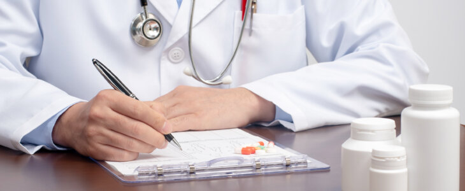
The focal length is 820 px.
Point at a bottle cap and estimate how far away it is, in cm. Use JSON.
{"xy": [430, 94], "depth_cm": 67.0}
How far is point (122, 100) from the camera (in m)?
0.865
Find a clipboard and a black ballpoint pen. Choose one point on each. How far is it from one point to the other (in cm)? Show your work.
Clipboard: at (219, 165), depth ≈ 80.8 cm
Black ballpoint pen: at (125, 91), depth ≈ 90.3 cm
Difference in the image plane ≈ 12.8 cm
Depth difference = 90.3 - 80.8 = 9.5 cm
Distance = √(difference in the image plane² + depth difference²) = √(12.8² + 9.5²) = 15.9 cm
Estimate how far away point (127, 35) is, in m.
1.138
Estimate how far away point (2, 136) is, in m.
0.928
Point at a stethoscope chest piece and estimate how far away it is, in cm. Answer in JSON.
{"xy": [146, 29], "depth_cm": 111.5}
